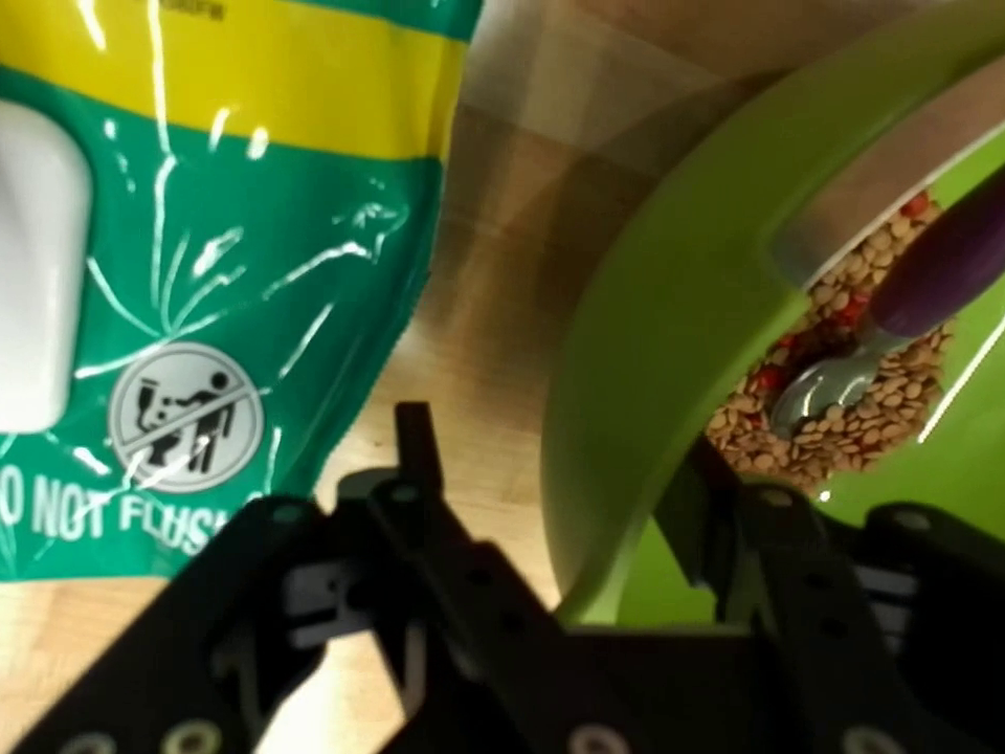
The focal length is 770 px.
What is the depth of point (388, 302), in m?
0.151
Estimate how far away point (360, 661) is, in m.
0.267
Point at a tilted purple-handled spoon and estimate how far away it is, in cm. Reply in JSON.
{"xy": [969, 250], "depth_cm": 13.7}
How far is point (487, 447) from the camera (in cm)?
23.0
